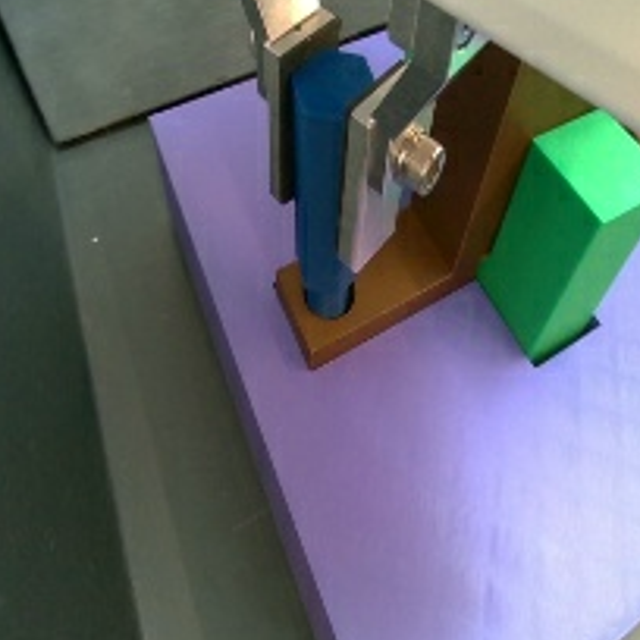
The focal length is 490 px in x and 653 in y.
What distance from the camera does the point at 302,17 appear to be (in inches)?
5.24

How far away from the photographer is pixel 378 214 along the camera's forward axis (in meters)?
0.135

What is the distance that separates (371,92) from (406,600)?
10.6 centimetres

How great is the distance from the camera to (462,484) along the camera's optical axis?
6.36 inches

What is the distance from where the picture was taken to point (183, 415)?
0.738 ft

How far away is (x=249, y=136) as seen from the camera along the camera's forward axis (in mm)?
232

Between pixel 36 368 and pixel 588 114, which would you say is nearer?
pixel 588 114

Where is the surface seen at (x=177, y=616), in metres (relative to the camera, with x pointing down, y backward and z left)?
(0.086, -0.188, 0.055)

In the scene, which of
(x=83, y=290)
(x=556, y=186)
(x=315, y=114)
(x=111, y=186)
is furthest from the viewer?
(x=111, y=186)

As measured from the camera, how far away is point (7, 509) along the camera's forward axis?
0.477 feet

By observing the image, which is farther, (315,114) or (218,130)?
(218,130)

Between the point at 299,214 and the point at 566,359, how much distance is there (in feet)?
0.359

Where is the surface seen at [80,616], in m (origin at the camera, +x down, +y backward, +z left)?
(0.073, -0.158, 0.079)

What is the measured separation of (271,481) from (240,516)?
0.130 feet

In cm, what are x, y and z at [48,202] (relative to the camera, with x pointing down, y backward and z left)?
(-5.0, -26.7, 15.3)

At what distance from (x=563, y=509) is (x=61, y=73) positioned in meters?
0.313

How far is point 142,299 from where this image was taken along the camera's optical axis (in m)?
0.253

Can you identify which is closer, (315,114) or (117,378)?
(315,114)

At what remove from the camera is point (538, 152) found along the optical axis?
0.155m

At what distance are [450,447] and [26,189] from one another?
8.87 inches

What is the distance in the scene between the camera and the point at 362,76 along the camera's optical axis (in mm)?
129

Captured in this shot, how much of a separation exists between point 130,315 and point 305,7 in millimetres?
162

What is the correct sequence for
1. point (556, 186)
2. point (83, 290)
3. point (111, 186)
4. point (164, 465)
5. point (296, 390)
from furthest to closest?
point (111, 186) → point (83, 290) → point (164, 465) → point (296, 390) → point (556, 186)
